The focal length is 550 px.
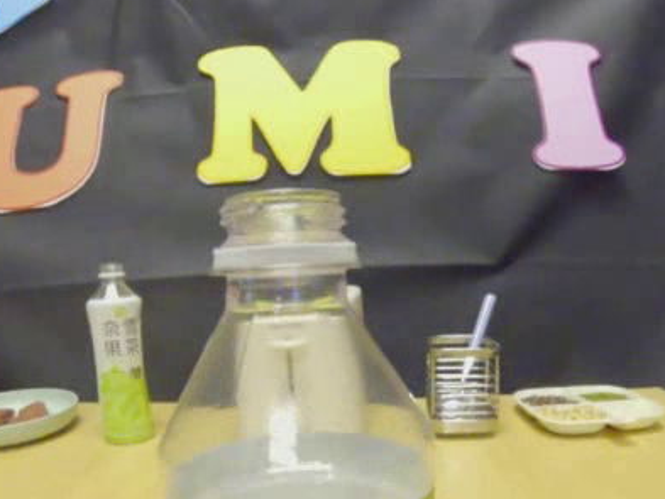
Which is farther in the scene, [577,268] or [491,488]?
[577,268]

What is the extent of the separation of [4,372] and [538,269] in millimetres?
889

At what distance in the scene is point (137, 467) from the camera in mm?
434

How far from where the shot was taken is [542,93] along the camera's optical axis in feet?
2.701

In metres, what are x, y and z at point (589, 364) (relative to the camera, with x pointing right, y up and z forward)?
(0.398, -0.186, 0.758)

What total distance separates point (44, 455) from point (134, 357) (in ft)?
0.501

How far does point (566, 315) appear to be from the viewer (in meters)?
0.776

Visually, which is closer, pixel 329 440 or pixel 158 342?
pixel 329 440

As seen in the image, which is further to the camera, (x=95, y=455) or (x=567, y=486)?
(x=95, y=455)

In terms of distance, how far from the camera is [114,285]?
543 millimetres

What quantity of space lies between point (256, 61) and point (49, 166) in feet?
1.301

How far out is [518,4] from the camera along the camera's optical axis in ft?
2.836

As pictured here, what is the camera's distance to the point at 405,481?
9.2cm

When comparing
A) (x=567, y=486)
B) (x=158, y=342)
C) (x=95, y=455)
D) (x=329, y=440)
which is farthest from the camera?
(x=158, y=342)

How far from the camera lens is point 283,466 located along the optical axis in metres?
0.089

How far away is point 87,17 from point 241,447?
3.618 feet

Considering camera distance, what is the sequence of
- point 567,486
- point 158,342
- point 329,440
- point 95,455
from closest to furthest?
point 329,440
point 567,486
point 95,455
point 158,342

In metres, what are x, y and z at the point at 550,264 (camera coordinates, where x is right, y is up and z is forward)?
(0.331, -0.014, 0.790)

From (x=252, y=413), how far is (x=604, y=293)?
804 mm

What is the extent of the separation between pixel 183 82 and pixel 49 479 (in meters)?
0.734

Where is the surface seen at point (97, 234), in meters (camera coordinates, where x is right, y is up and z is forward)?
(-0.370, 0.044, 0.816)

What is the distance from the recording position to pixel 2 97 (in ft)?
2.856

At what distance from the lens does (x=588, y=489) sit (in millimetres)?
342
